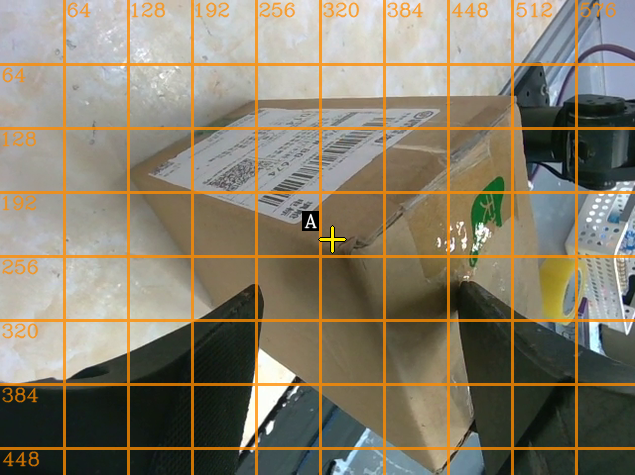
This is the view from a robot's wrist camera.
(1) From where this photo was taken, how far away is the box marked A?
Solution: 11.9 centimeters, roughly.
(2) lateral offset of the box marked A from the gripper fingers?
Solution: About 0.8 centimeters left, I think.
